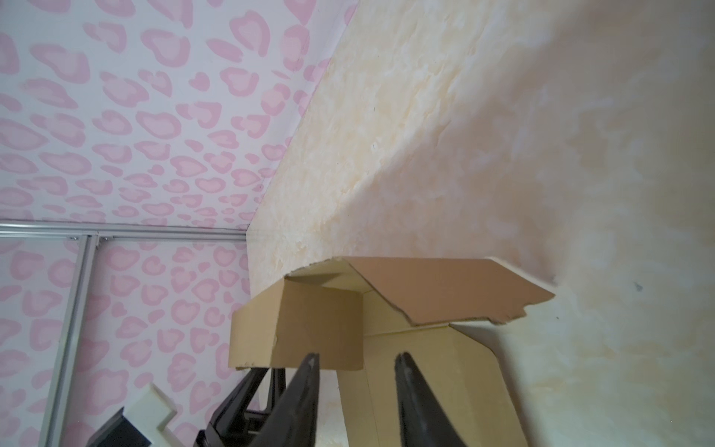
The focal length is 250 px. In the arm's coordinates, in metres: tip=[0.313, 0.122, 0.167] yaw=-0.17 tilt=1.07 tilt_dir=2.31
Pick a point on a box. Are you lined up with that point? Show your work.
Box: pixel (299, 314)
Spot straight below the gripper: (526, 309)
Gap right in the image ≈ -0.076 m
Gap up in the image ≈ 0.003 m
Image right, in the arm's axes = (cos(yaw), sin(yaw)) = (cos(-0.17), sin(-0.17)) = (0.986, -0.169)
Image up, in the arm's axes = (-sin(yaw), cos(yaw)) = (0.169, 0.986)
Move = gap right × image right + gap up × image up = -0.076 × (0.986, -0.169) + 0.003 × (0.169, 0.986) = (-0.074, 0.016) m
New position = tip + move = (0.313, 0.122) + (-0.074, 0.016) = (0.239, 0.138) m
Distance to move = √((-0.074)² + 0.016²) = 0.076 m
Lined up (within 0.02 m)? 0.076 ≥ 0.02, so no
